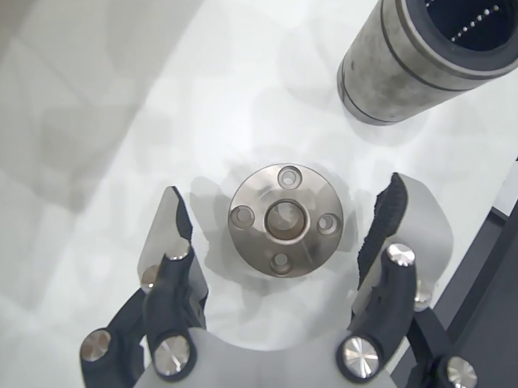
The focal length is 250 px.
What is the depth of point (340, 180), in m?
0.141
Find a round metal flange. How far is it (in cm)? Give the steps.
Location: (287, 220)
Edges: (228, 220), (342, 220)
Apparent span = 342 − 228 = 114 px
Actual span ≈ 5.2 cm
Depth = focal length × actual span ÷ apparent span = 250 × 5.2 ÷ 114 = 11.4 cm
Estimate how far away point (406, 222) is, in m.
0.083
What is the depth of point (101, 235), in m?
0.140
